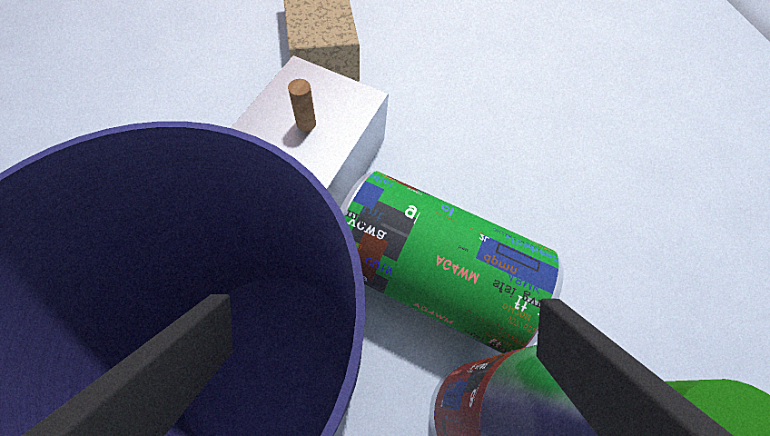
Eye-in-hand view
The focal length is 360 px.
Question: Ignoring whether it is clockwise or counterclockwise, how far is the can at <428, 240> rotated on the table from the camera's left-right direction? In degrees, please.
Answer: 26 deg

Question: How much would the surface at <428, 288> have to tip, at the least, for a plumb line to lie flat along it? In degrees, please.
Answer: 38 deg

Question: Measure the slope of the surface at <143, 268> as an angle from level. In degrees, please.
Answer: 89 deg

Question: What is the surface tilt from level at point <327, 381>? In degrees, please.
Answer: 0 deg

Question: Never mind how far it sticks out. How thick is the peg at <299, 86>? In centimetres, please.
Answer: 1.3 centimetres

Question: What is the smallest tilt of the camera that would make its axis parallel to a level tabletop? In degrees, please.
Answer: 64 deg

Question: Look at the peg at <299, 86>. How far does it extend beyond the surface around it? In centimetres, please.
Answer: 3.1 centimetres

